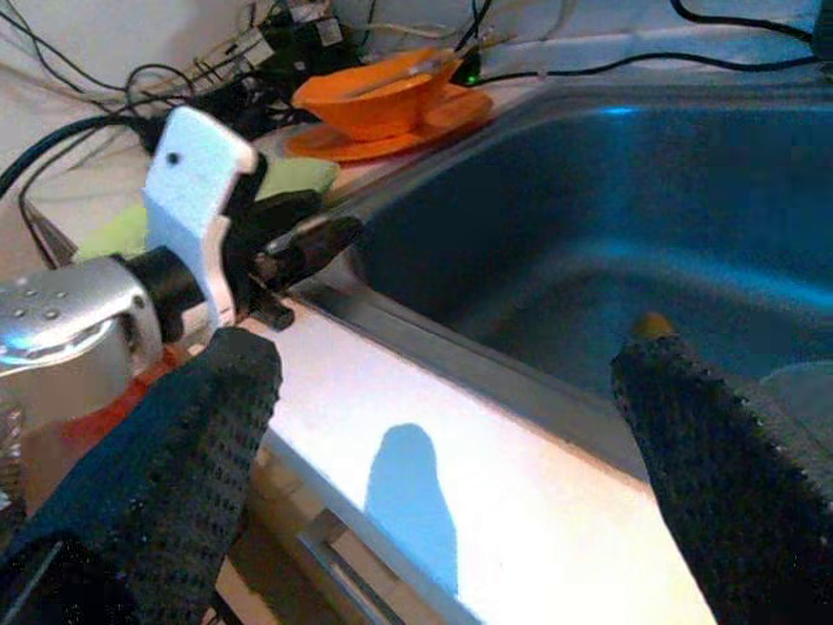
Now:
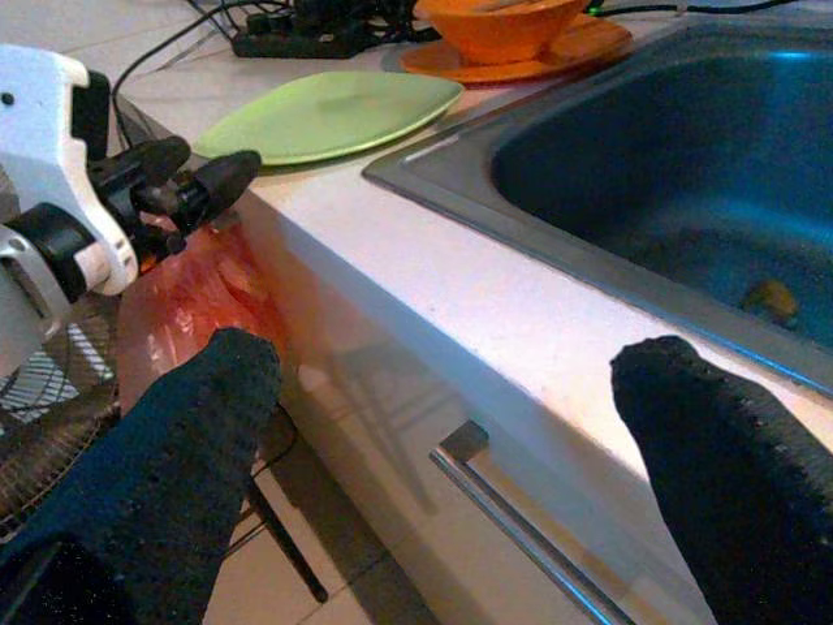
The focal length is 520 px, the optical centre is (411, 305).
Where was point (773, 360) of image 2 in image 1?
[559, 418]
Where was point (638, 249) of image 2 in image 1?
[531, 297]
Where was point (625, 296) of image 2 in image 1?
[444, 366]
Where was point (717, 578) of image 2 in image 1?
on the gripper
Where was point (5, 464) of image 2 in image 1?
out of view
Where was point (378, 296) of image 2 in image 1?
hidden
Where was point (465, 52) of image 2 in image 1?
[345, 132]
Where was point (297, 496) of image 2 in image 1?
[253, 583]
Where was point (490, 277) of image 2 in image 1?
[328, 360]
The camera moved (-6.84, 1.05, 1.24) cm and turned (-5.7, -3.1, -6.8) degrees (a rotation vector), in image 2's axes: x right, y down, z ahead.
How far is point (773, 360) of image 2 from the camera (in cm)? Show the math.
Match in image 1: (559, 418)
Lens distortion: small
With the camera's turn undone = (559, 418) rotated by (5.7, 3.1, 6.8) degrees = (575, 385)
Shift in x = 575 - 773 = -198 px
Pixels from centre = 575 - 411 = 164 px
Depth = (focal length * move right - pixels from centre * move ahead) / shift = (520 * (-6.84) - 164 * 1.24) / (-198) = (-3556.8 - 203.36) / (-198) = -3760.16 / (-198) = 19.0 cm
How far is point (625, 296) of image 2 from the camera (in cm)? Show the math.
Match in image 1: (444, 366)
Lens distortion: small
With the camera's turn undone = (444, 366) rotated by (5.7, 3.1, 6.8) degrees = (468, 319)
Shift in x = 468 - 625 = -157 px
Pixels from centre = 468 - 411 = 57 px
Depth = (focal length * move right - pixels from centre * move ahead) / shift = (520 * (-6.84) - 57 * 1.24) / (-157) = (-3556.8 - 70.68) / (-157) = -3627.48 / (-157) = 23.1 cm
